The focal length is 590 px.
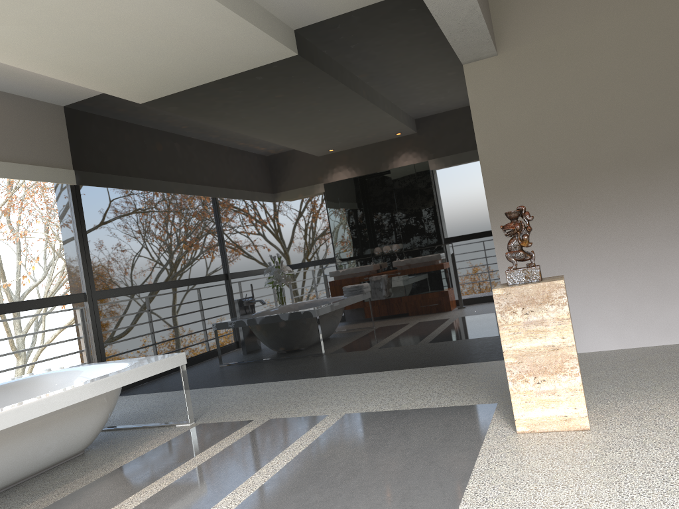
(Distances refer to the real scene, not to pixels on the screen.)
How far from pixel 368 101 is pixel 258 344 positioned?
2342mm

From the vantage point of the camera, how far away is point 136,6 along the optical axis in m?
3.78

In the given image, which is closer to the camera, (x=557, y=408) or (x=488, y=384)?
(x=557, y=408)

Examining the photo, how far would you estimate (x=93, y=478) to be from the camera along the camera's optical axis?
3.21 m

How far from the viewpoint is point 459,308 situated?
4646 mm

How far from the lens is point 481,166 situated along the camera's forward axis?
14.9 ft

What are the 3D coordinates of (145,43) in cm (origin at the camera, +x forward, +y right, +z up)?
(434, -143, 152)

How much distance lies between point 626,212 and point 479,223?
1035 millimetres

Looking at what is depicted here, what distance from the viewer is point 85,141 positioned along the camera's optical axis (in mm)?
5930

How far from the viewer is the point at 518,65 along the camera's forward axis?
4432 mm

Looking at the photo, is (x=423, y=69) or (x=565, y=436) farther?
(x=423, y=69)

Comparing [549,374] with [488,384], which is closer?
[549,374]

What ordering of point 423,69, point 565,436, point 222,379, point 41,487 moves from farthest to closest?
point 222,379
point 423,69
point 41,487
point 565,436

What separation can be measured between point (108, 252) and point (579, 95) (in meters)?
4.51

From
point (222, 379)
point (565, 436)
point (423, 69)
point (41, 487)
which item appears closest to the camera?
point (565, 436)

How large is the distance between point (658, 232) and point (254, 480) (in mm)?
3214

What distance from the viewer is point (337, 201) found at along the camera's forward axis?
499cm

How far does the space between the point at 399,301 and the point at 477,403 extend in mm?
1481

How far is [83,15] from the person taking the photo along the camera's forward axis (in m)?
3.78

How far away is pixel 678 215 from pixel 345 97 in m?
2.67

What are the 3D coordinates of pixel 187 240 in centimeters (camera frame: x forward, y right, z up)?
(553, -142, 8)

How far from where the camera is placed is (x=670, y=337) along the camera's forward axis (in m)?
4.13

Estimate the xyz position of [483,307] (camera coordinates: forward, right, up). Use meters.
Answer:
(4.58, 1.12, -0.46)
